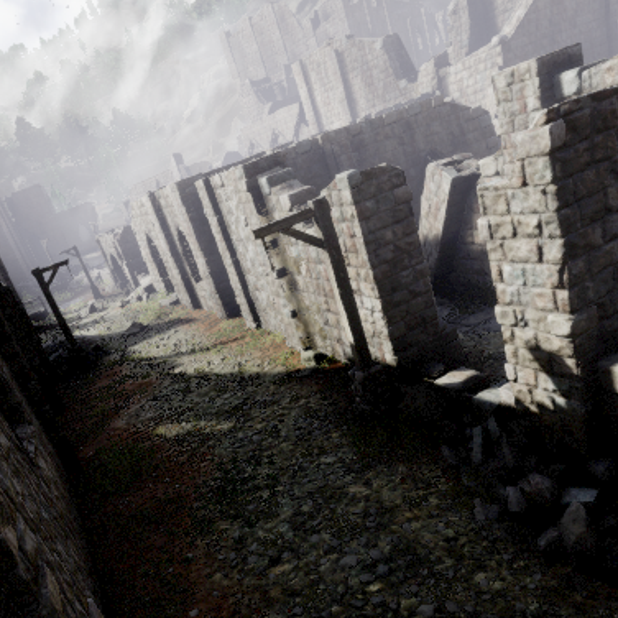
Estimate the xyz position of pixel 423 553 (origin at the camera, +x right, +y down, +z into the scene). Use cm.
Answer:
(162, 349, 729)

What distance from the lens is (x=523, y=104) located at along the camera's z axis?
1279 centimetres

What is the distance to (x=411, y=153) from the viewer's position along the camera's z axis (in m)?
23.2

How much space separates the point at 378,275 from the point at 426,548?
563 cm

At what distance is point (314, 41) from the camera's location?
7028 centimetres

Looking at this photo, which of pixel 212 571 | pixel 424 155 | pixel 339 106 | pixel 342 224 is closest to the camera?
pixel 212 571

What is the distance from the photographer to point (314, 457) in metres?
10.5

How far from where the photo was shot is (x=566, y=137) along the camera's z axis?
6.57 metres

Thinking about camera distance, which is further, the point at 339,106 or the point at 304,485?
the point at 339,106

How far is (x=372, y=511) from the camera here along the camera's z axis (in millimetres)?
8365

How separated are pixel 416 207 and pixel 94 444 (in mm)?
16403

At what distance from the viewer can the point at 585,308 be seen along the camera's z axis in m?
7.14

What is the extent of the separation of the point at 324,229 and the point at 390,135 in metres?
14.0

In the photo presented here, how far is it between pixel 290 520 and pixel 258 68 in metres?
77.4

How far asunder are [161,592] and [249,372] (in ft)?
30.1

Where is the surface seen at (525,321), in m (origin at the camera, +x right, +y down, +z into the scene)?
(3.06, 0.21, 7.81)

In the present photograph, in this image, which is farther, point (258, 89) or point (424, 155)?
point (258, 89)

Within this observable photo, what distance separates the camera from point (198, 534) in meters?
8.88

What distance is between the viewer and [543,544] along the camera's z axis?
22.1 ft

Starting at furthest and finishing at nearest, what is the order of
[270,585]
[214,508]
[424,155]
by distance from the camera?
[424,155], [214,508], [270,585]

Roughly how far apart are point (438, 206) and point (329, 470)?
950 centimetres

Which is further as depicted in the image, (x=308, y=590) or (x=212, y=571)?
(x=212, y=571)

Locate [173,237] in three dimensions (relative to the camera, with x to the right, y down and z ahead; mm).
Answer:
(-7108, -3627, 27454)
